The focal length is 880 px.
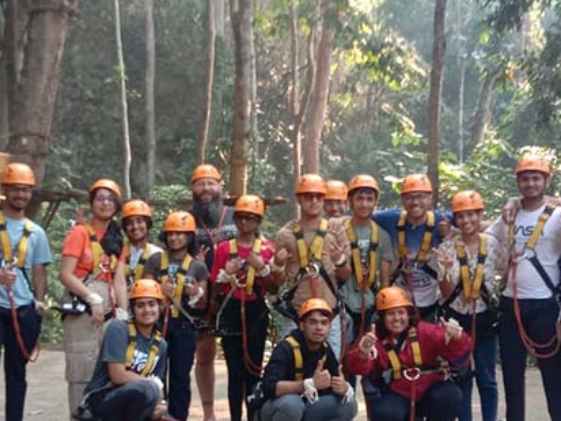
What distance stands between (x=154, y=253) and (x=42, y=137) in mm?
7395

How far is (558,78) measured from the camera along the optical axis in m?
13.6

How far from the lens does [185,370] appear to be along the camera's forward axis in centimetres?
633

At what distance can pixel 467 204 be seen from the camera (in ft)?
20.4

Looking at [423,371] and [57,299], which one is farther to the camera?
[57,299]

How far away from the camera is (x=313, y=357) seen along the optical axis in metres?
5.92

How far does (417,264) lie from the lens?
6.33m

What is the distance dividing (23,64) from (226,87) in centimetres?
1180

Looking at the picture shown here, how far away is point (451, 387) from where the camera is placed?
5.98m

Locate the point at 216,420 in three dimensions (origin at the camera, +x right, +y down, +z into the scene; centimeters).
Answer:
(-58, 190, 792)

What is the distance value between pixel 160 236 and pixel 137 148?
19.7 meters

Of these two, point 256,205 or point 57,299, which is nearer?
point 256,205

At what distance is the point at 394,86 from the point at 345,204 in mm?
9816

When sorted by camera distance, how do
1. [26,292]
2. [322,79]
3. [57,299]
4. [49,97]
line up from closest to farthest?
[26,292] → [49,97] → [57,299] → [322,79]

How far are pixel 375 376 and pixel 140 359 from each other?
1637 millimetres

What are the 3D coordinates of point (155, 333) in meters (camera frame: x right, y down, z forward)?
(-0.86, 0.85, 6.04)

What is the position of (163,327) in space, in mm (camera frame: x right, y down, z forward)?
(-831, 836, 6225)

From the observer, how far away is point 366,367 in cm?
597

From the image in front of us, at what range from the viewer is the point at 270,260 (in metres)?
6.31

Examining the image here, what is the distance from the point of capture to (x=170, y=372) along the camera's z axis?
6341mm

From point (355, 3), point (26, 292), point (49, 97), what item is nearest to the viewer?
point (26, 292)

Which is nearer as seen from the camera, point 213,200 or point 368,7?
point 213,200

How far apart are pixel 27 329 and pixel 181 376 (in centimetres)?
114
